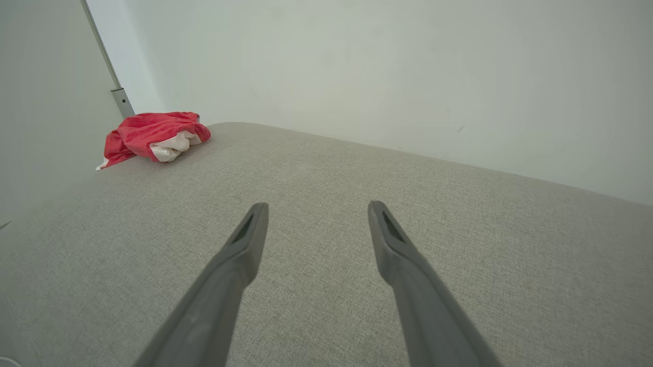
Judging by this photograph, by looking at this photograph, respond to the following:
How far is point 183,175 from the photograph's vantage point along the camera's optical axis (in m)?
0.375

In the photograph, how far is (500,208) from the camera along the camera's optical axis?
285 millimetres

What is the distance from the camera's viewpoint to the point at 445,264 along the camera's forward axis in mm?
221

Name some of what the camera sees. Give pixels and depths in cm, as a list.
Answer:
- garment (150,137): 38.4 cm

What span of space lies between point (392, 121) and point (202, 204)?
0.461 metres

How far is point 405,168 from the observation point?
37.4 centimetres

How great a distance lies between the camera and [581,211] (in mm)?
282

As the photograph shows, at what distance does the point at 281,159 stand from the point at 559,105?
50.1cm

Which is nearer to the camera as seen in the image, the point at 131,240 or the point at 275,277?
the point at 275,277

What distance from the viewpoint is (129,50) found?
95.9cm

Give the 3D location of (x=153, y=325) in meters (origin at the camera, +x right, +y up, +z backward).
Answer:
(-0.140, -0.118, -0.199)

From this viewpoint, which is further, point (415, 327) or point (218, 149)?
point (218, 149)

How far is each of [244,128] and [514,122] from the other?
1.832ft

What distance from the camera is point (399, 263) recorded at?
79 mm

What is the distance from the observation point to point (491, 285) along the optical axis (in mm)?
202

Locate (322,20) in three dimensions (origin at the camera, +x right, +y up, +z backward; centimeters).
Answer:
(-0.7, 37.1, -56.8)

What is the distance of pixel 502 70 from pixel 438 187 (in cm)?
30.5
